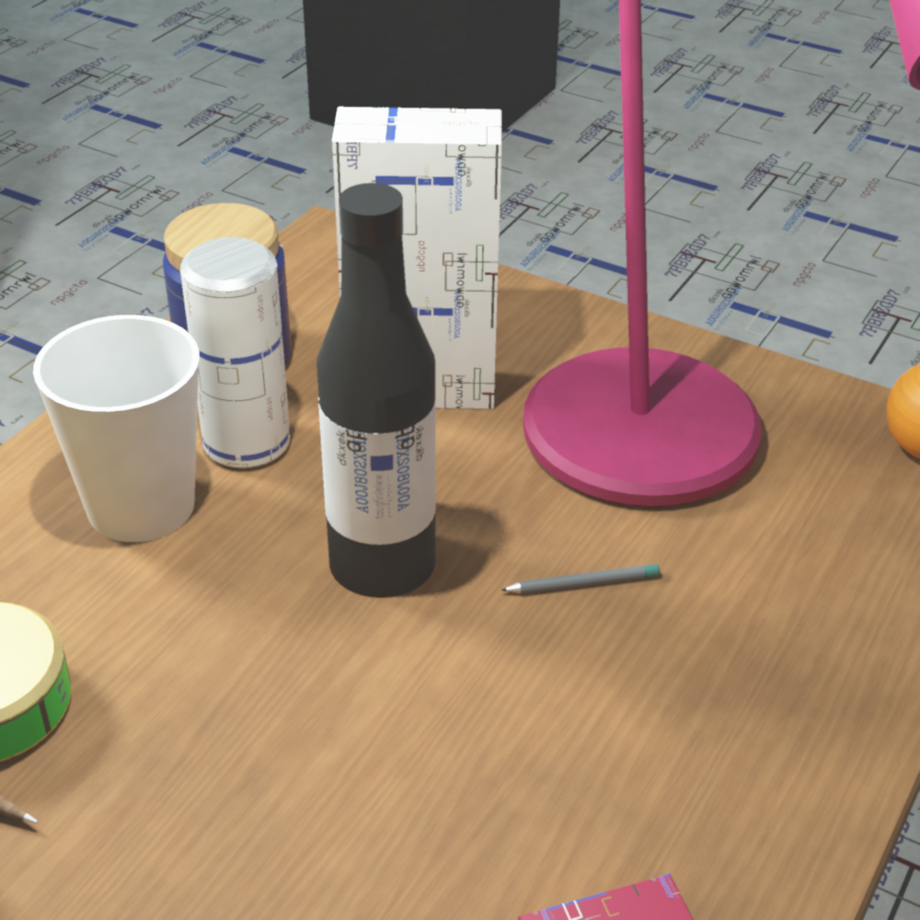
> Under 140 cm from the camera, the box at <438, 227>?
a. Yes b. No
a
> I want to know how far the cup at <130, 442> is from the pen at <584, 580>.
a. 25.6 cm b. 12.2 cm
a
> How much distance separates the camera from the cup at <130, 442>?
a. 163.8 cm b. 80.1 cm
b
> I want to know how far the can at <237, 350> is from the box at <438, 227>.
a. 22.2 cm b. 13.6 cm
b
> How far is point <152, 109> to point <683, 416>?
a. 129.0 cm b. 210.8 cm
b
> Does point <152, 109> lie farther from the camera than the pen at <584, 580>?
a. No b. Yes
b
> Checking: how far is point <236, 468> from my camera right now?
a. 173.4 cm b. 630.9 cm c. 90.9 cm d. 330.8 cm
c
